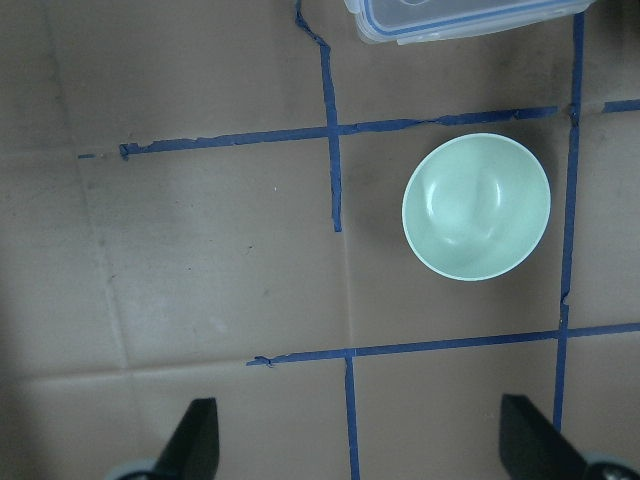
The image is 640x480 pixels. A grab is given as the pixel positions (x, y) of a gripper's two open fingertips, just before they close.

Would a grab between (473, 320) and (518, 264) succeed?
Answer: No

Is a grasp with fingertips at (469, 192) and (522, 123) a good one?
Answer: Yes

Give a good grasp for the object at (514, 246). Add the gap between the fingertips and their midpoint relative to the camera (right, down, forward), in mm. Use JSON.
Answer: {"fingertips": [[475, 216], [553, 214]], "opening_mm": 77, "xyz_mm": [183, -21, 450]}

